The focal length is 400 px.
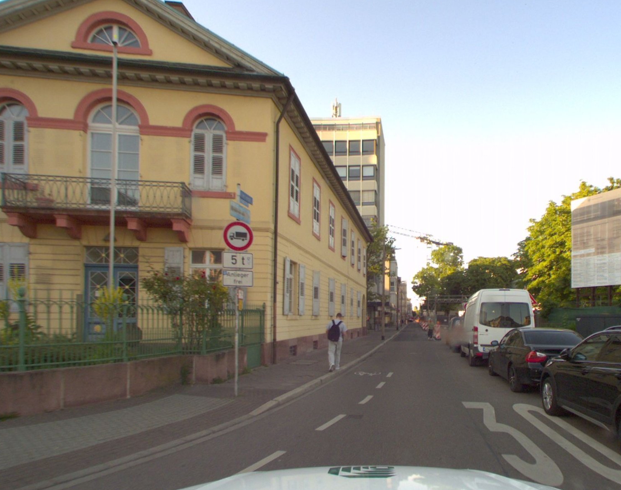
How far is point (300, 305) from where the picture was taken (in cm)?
1621

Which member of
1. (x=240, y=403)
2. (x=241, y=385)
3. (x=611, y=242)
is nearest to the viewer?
(x=240, y=403)

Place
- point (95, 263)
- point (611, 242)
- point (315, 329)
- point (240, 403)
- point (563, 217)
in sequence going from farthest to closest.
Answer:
point (563, 217), point (611, 242), point (315, 329), point (95, 263), point (240, 403)

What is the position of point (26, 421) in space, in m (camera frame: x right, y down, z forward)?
(-3.85, 2.40, 5.65)

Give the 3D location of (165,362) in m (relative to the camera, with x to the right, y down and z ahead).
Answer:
(-2.97, 2.41, 8.47)

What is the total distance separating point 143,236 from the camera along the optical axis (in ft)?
42.7

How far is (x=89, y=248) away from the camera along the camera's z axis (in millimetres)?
13752

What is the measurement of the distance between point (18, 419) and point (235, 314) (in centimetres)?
556

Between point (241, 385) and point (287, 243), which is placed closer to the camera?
point (241, 385)

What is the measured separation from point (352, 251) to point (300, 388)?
71.7ft

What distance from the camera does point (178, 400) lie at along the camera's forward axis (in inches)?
278

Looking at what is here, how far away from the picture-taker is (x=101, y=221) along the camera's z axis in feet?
43.2

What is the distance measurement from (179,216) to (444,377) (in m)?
8.67

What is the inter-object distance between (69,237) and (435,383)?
37.4ft

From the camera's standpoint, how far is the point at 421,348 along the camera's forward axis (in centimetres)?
2061

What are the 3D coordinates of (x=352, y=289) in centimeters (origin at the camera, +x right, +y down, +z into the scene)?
(317, 329, 2974)

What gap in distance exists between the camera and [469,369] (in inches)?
455

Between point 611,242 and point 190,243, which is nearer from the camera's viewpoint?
point 190,243

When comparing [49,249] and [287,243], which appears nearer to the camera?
[49,249]

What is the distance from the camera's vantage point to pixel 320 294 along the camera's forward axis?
20030 millimetres

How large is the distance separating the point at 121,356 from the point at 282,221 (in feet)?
26.7

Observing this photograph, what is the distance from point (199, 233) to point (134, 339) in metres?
5.81

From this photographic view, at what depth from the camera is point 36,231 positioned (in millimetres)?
13112
